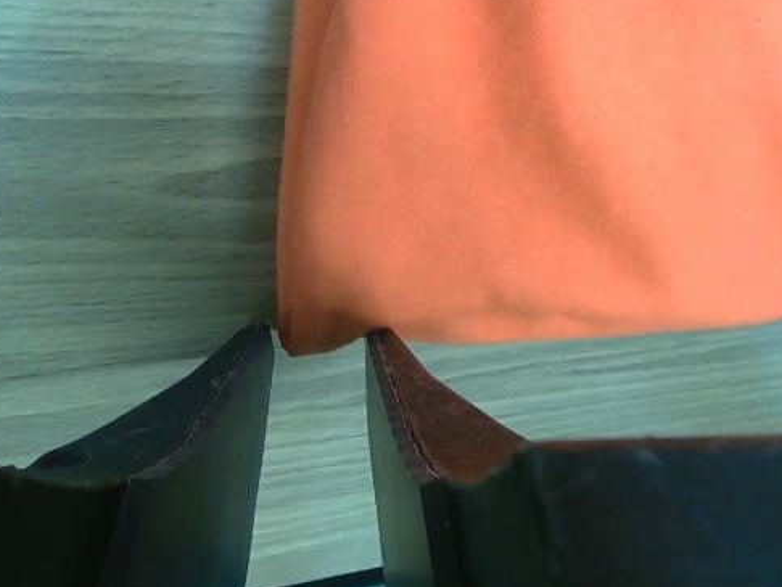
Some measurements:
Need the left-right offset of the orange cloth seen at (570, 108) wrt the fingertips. 5.0 centimetres to the right.
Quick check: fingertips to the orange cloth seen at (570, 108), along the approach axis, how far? 1.8 centimetres.
